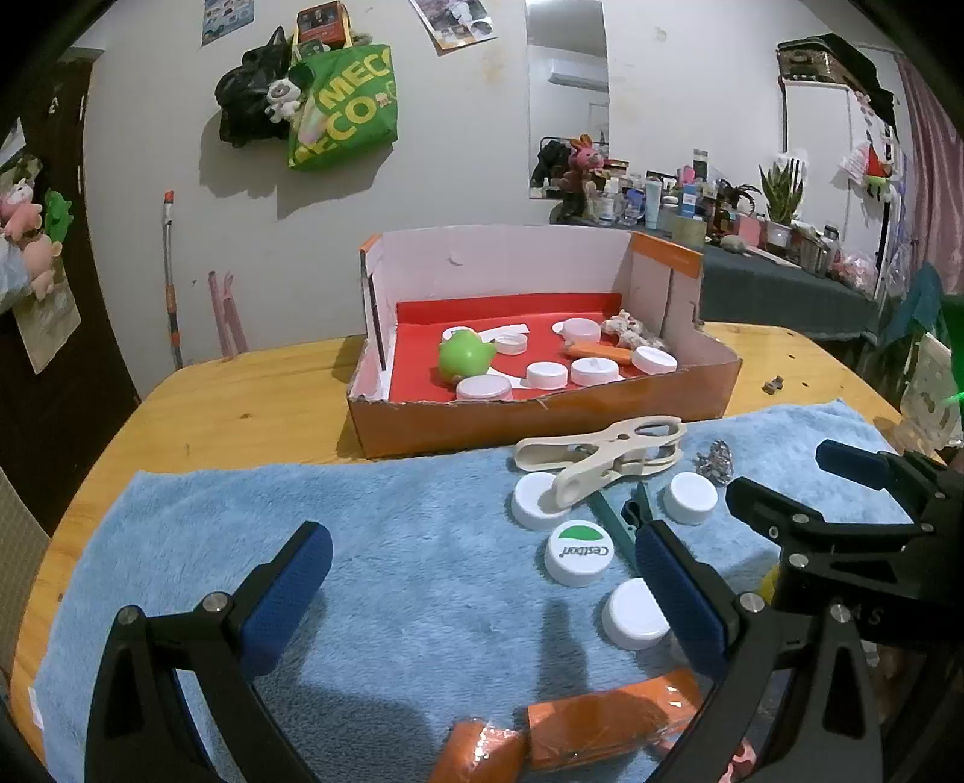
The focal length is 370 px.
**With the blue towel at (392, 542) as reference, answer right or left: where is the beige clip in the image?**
right

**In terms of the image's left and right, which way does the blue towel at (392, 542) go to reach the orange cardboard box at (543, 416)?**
right

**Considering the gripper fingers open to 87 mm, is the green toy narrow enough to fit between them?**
yep

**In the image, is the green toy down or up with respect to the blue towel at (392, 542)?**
up

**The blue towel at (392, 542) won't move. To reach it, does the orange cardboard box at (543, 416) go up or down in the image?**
down

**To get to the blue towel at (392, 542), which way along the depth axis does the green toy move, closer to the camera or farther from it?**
closer

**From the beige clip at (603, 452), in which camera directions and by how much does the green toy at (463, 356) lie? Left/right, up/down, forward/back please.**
left: 79 mm / up: 64 mm / forward: 81 mm

